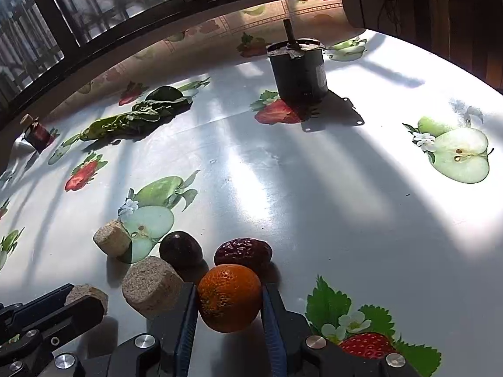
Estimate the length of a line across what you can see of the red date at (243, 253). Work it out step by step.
Actual span ≈ 3.0 cm
Endpoints: (218, 247), (271, 260)
Apparent span = √((271 − 218)² + (260 − 247)²) = 55 px
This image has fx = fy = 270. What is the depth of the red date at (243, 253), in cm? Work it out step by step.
Depth = focal length × actual span / apparent span = 270 × 3.0 / 55 = 14.7 cm
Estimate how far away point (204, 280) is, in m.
0.116
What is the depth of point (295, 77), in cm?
23.8
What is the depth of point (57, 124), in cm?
57.3
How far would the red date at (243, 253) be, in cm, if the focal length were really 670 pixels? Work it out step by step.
Depth = focal length × actual span / apparent span = 670 × 3.0 / 55 = 36.5 cm
